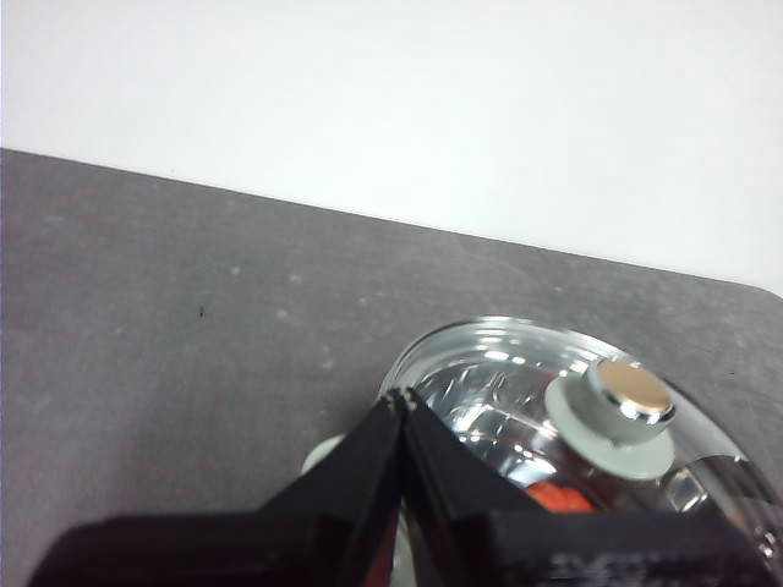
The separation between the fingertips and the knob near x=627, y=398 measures 18.3 cm.
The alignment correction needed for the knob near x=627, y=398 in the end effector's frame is 10.8 cm right and 7.0 cm down.
